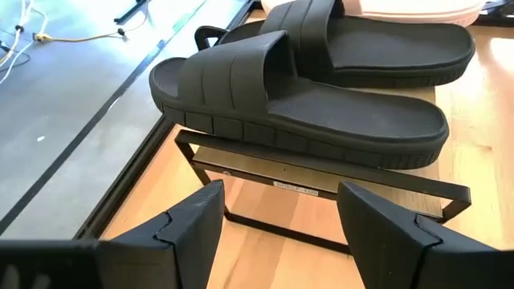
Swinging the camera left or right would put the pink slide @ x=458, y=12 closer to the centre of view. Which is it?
right
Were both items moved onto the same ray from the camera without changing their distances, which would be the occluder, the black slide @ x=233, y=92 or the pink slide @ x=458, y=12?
the black slide
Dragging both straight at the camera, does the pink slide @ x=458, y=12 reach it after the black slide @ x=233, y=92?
yes
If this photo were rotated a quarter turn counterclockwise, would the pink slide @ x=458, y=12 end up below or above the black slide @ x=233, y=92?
above
